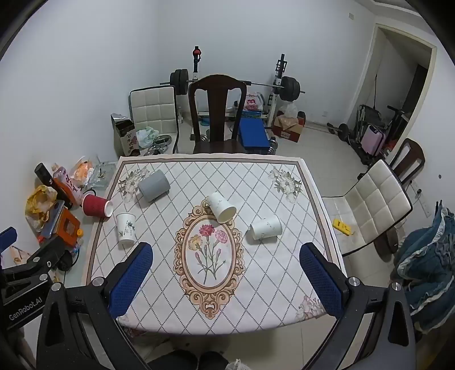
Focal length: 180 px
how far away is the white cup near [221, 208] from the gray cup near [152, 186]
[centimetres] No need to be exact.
26
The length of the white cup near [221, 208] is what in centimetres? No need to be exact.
11
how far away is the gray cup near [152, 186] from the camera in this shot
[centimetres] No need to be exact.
58
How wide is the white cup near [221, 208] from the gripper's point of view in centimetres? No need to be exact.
6
